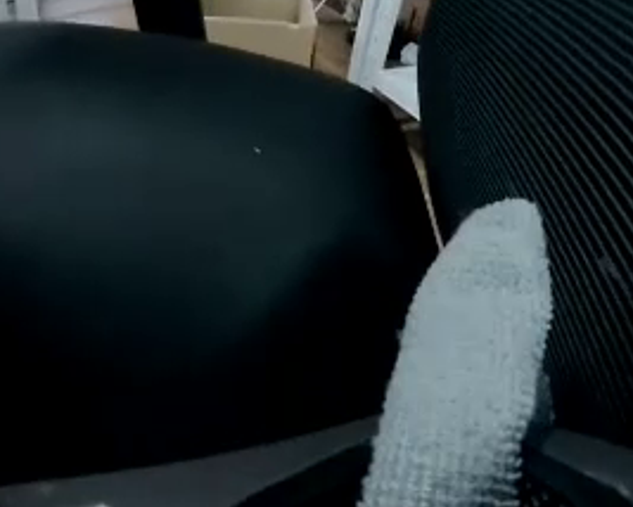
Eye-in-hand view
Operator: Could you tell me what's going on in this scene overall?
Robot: A pale grey knitted item pokes up in front of dark surfaces, with a smooth black one on the left and a ribbed black one on the right. Behind them, at the top, there is a tan box and a white frame-like object.
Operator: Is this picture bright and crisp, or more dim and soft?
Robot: It is rather dim and soft, with large areas falling into deep shadow.
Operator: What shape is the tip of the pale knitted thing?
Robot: It narrows to a rounded tip, a bit like a fingertip.
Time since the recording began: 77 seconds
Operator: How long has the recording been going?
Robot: The recording has been going for 77 seconds.
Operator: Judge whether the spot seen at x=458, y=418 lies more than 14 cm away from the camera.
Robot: No.
